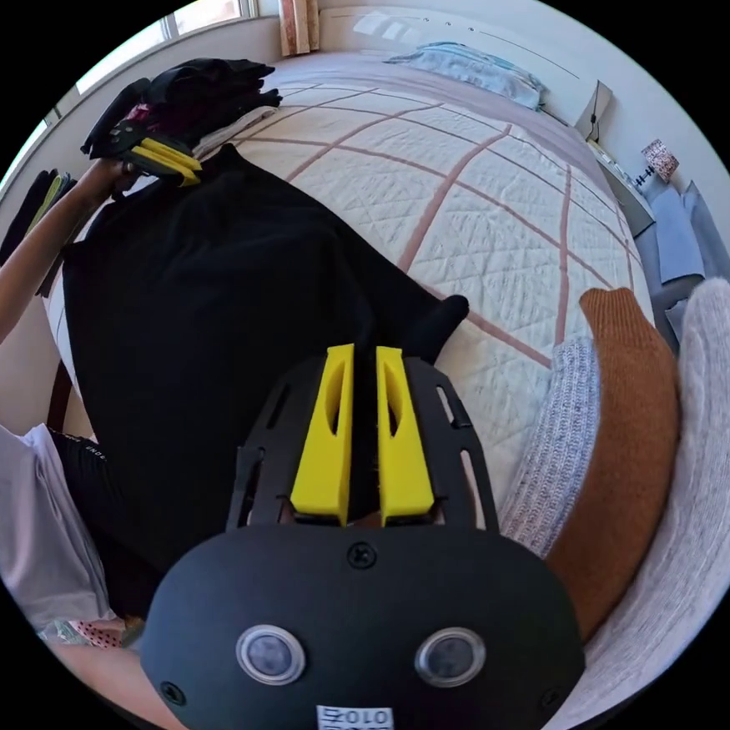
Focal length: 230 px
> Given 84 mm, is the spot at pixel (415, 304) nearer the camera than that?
no
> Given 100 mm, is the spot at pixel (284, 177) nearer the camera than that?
no
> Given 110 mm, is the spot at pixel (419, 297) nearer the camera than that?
no
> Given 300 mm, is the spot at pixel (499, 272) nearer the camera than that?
yes
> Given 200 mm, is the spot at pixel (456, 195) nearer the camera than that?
no
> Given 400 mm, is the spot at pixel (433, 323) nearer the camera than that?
yes
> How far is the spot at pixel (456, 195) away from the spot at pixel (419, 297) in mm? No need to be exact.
182
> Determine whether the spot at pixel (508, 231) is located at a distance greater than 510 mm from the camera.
no
